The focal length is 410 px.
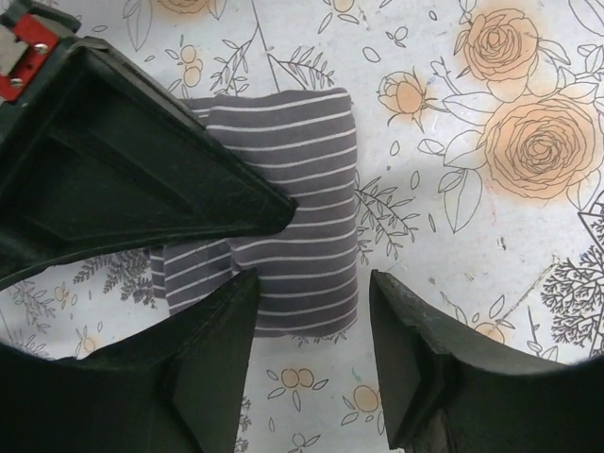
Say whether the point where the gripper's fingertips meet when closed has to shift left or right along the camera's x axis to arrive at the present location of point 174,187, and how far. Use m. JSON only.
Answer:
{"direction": "left", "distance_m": 0.046}

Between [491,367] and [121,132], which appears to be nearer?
[491,367]

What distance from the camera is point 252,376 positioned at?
0.200 meters

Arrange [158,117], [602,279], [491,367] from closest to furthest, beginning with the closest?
1. [491,367]
2. [158,117]
3. [602,279]

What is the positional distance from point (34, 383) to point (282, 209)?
11.3 cm

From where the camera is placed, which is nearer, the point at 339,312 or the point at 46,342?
the point at 339,312

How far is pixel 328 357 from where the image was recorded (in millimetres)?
186

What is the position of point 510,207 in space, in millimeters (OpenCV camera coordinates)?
(82, -8, 155)

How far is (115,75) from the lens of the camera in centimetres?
10.9

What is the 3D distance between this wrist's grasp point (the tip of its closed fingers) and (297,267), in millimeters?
10

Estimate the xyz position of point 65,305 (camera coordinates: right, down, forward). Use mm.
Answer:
(-134, 45, 234)

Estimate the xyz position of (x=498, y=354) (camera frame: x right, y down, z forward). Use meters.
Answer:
(0.036, 0.023, 0.072)

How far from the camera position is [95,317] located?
228 mm

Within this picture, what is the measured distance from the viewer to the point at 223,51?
0.187m

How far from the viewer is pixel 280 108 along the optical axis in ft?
0.481

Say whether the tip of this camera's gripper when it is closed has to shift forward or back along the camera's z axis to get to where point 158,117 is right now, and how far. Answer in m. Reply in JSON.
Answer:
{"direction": "back", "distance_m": 0.029}

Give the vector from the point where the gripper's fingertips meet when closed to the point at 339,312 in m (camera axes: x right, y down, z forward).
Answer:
(0.011, 0.014, 0.011)

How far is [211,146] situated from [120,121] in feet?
0.090

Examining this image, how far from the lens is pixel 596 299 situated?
14.9 cm

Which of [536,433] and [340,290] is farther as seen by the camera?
[340,290]

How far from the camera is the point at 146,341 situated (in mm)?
81

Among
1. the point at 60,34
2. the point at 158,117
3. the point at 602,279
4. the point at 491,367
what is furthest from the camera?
the point at 602,279

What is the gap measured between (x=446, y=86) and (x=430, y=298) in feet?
0.284

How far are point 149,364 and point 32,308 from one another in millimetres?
226

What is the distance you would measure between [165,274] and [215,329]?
97 mm

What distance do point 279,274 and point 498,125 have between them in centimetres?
10.2

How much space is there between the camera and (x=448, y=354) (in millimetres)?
72
